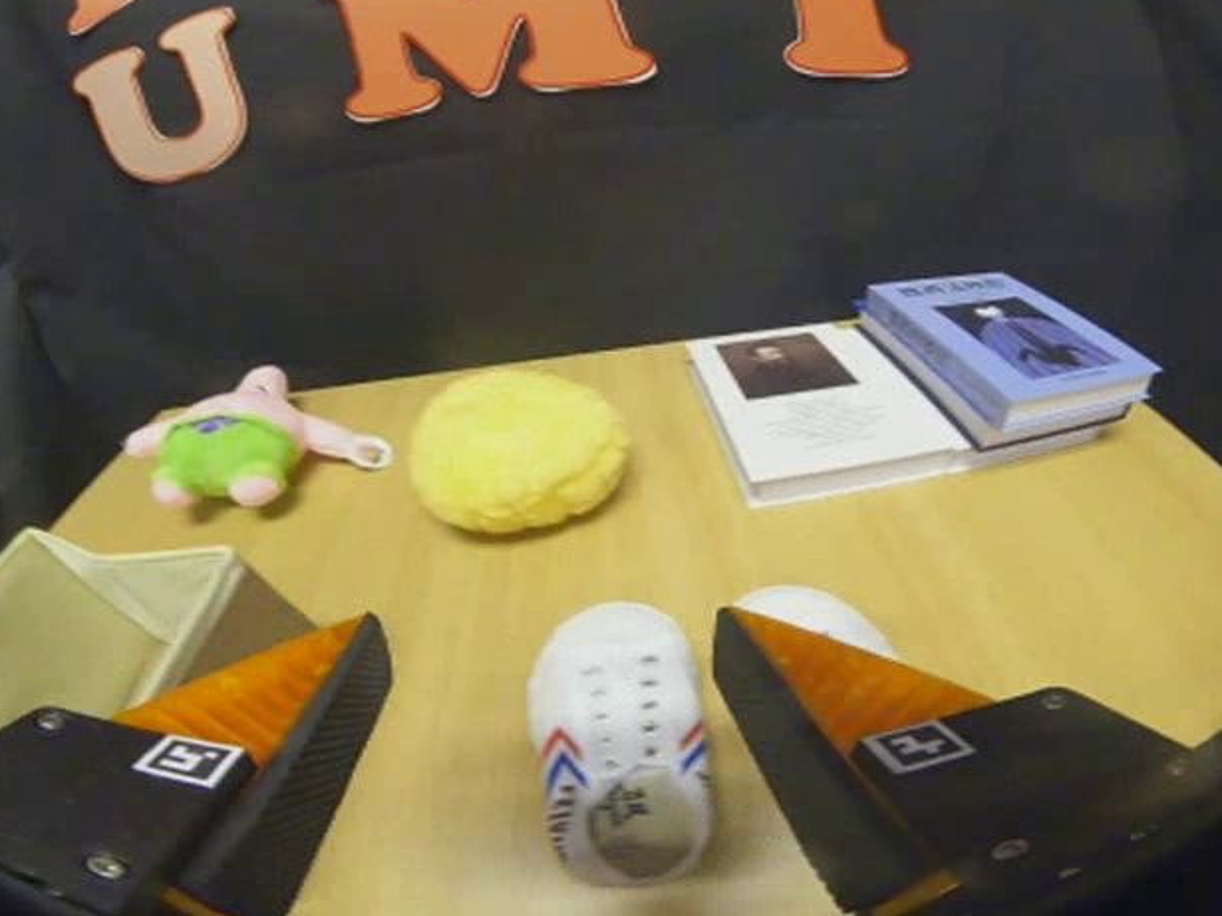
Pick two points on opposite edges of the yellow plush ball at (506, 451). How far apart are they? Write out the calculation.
Real span: about 15.5 cm
Edge pixels: (410, 451), (626, 451)
Span in pixels = 626 - 410 = 216 px
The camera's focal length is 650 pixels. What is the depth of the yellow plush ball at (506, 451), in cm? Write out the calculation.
Depth = focal length * real span / span in pixels = 650 * 15.5 / 216 = 46.6 cm
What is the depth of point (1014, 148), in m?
0.629
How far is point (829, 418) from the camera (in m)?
0.496
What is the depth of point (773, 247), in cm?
75.2
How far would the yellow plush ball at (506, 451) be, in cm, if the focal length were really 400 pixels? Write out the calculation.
Depth = focal length * real span / span in pixels = 400 * 15.5 / 216 = 28.7 cm
